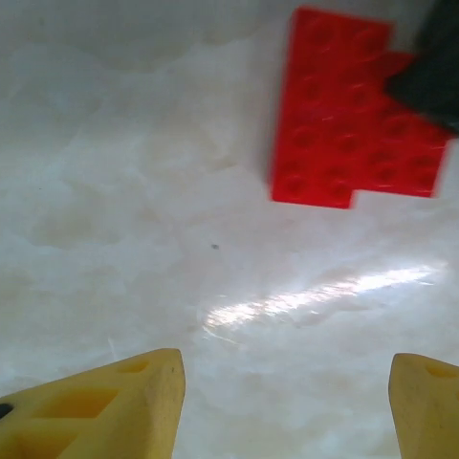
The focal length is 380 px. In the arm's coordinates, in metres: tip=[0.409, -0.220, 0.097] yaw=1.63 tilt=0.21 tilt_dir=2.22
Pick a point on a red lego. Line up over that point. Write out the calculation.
Red lego: at (355, 110)
Spot straight below the gripper: (258, 254)
Gap right in the image ≈ 0.032 m
Gap up in the image ≈ 0.060 m
Image right, in the arm's axes = (cos(yaw), sin(yaw)) = (cos(1.63), sin(1.63)) = (-0.059, 0.998)
Image up, in the arm's axes = (-sin(yaw), cos(yaw)) = (-0.998, -0.059)
Move = gap right × image right + gap up × image up = 0.032 × (-0.059, 0.998) + 0.060 × (-0.998, -0.059) = (-0.062, 0.028) m
Target = tip + move = (0.409, -0.220) + (-0.062, 0.028) = (0.347, -0.192) m
Length of the move = √((-0.062)² + 0.028²) = 0.068 m
Lined up before moving (within 0.02 m)? 0.068 ≥ 0.02, so no
